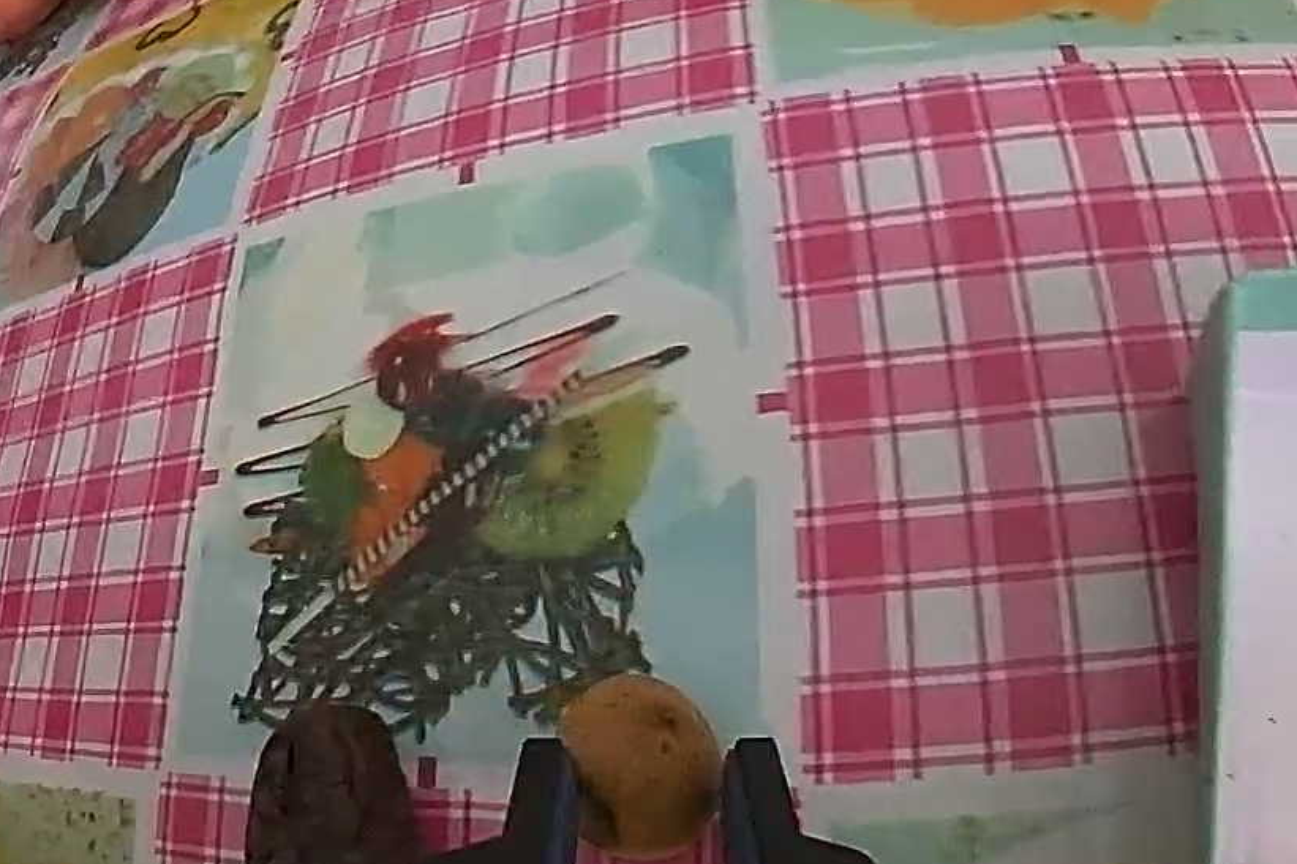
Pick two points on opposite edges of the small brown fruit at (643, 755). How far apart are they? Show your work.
True size ≈ 2.6 cm
Endpoints: (625, 674), (667, 855)
Size in the image = sqrt((667 - 625)^2 + (855 - 674)^2) = 186 px
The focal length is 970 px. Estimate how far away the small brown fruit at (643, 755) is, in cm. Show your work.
Distance from the camera = focal length * true size / size in the image = 970 * 2.6 / 186 = 13.6 cm
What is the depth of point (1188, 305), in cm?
14.1
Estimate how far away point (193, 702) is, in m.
0.176
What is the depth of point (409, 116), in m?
0.208
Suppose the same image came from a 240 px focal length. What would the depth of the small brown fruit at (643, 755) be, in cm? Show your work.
Distance from the camera = focal length * true size / size in the image = 240 * 2.6 / 186 = 3.4 cm
